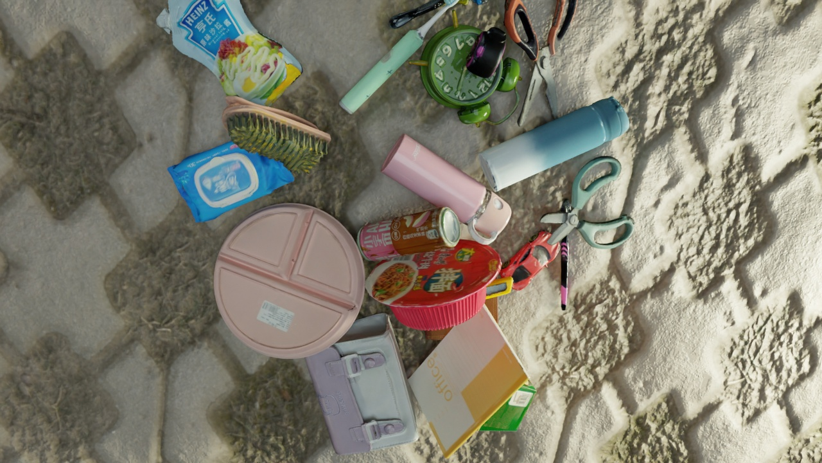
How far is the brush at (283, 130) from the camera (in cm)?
79.9
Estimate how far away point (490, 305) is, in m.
0.922
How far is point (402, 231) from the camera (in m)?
0.820
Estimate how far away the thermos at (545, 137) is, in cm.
86.6
